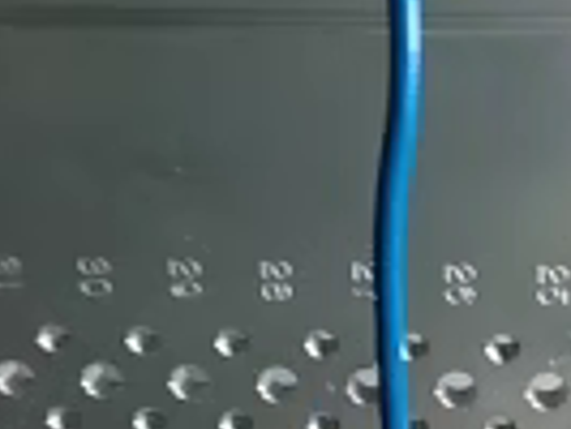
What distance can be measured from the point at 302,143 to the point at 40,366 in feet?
0.262

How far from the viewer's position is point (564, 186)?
10.43 inches

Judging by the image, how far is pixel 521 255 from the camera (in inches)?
10.65

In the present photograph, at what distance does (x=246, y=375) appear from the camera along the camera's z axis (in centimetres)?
28.8

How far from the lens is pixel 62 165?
0.282 m

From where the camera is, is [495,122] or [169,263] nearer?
[495,122]

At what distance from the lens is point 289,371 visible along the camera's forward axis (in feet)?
0.950

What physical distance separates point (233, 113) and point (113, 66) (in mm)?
26

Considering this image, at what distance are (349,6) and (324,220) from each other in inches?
1.77

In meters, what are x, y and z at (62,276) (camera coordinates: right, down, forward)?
(-0.049, 0.014, 0.289)

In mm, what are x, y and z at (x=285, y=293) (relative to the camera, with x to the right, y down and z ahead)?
(0, 17, 282)

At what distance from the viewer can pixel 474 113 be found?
10.40 inches

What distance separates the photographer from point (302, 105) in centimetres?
27.0

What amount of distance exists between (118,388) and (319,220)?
0.206ft

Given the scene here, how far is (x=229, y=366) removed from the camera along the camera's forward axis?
288mm

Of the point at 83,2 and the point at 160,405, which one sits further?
the point at 160,405

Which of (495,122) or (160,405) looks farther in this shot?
(160,405)
